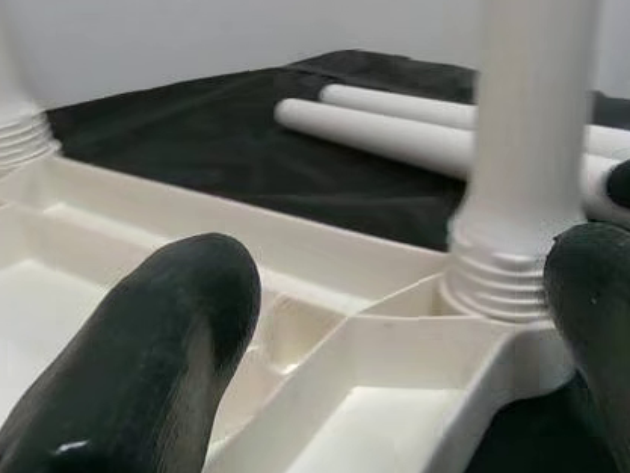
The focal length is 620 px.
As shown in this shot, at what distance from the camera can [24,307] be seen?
0.290 meters

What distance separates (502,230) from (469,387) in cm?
5.4

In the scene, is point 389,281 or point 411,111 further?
point 411,111

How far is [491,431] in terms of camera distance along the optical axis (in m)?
0.200

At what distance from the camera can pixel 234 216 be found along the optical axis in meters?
0.284

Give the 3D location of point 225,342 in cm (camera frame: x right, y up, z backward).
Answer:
(-1.2, -1.5, -8.8)

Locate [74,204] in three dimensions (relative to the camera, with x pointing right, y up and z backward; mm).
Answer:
(-132, 18, -344)

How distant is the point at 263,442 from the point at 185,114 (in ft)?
1.238

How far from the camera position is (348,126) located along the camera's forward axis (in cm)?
43.3

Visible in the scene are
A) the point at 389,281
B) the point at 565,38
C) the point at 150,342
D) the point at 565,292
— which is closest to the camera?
the point at 150,342

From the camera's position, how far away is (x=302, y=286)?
266 mm

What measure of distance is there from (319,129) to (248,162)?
64 millimetres

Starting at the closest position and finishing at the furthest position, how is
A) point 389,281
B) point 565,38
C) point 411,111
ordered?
point 565,38 → point 389,281 → point 411,111

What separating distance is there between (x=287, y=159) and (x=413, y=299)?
22.0 centimetres

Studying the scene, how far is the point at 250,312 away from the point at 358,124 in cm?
34.5

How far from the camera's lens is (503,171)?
0.662 feet

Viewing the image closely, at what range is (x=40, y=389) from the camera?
0.064 m

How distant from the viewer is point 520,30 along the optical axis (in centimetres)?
18.5

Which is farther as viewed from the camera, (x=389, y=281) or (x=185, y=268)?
(x=389, y=281)

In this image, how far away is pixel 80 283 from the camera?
11.76 inches

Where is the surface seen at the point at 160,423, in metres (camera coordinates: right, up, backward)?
(-0.015, -0.019, -0.062)

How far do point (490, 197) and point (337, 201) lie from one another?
0.540 ft
